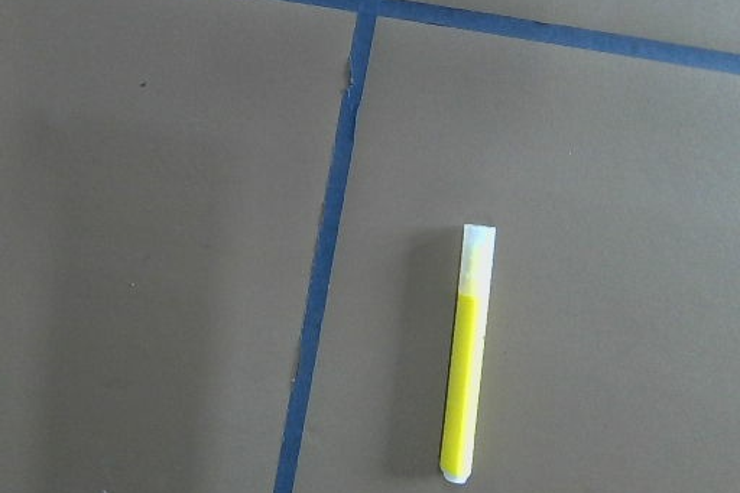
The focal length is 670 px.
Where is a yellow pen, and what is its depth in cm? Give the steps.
Position in the image: (477, 250)
Edges: (454, 481), (480, 225)
Size in pixels = sqrt((480 - 454)^2 + (481 - 225)^2) = 257 px
Physical size ≈ 13.4 cm
Depth = focal length * physical size / size in pixels = 670 * 13.4 / 257 = 34.9 cm
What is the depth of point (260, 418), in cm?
35.7
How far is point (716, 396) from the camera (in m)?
0.35
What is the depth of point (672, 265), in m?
0.35
